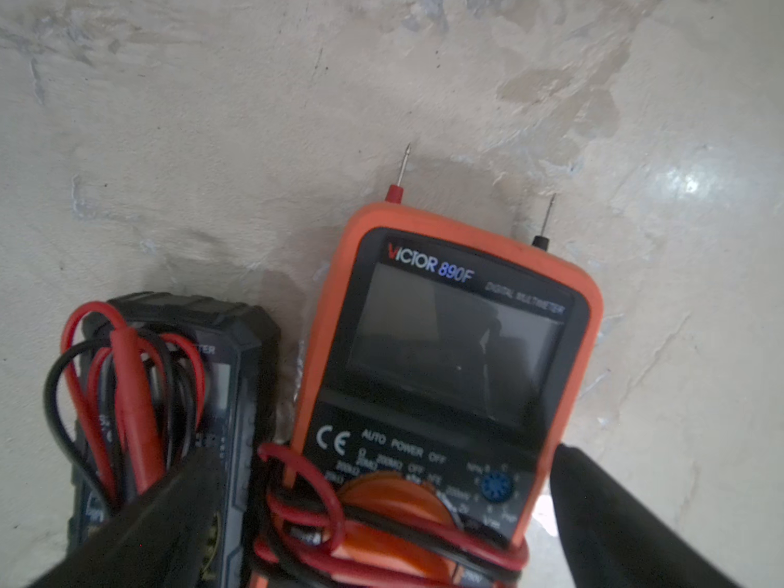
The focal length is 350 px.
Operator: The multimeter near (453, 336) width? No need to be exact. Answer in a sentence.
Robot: A gripper closing on the multimeter near (453, 336) needs an opening of about 8 centimetres.
